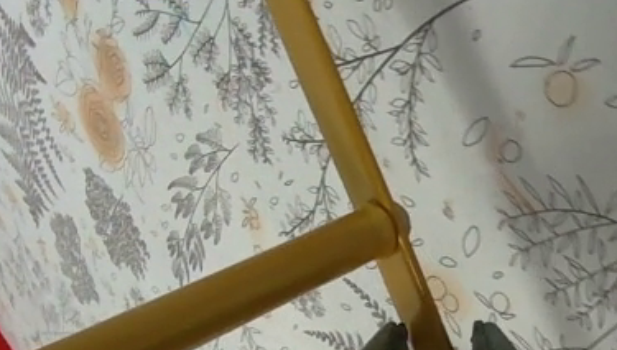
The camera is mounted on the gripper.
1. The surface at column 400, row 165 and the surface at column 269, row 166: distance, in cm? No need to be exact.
About 7 cm.
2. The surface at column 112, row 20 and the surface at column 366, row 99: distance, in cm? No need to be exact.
About 15 cm.
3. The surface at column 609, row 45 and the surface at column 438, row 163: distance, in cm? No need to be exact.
About 6 cm.
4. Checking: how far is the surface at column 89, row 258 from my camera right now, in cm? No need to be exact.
The surface at column 89, row 258 sits about 45 cm away.
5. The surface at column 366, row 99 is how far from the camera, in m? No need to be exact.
About 0.21 m from the camera.
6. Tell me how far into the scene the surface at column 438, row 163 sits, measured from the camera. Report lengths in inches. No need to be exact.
The depth is 8 in.
